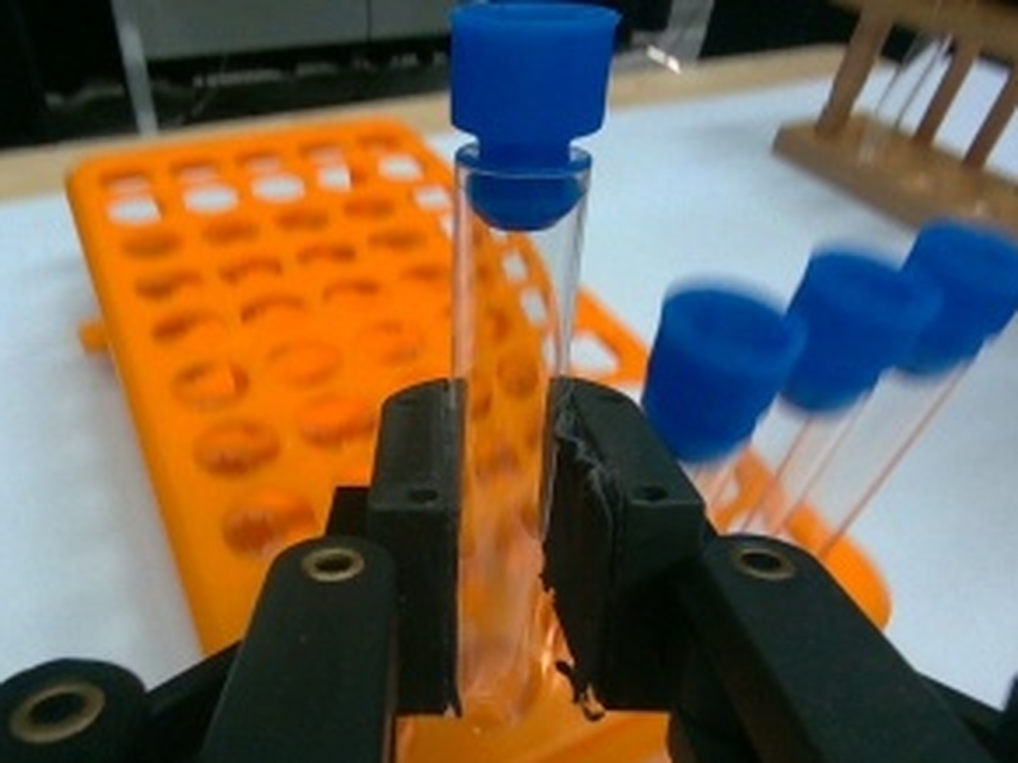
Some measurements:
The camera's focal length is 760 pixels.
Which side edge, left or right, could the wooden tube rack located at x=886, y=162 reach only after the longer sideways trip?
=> left
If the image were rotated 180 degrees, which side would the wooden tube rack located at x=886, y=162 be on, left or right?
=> left
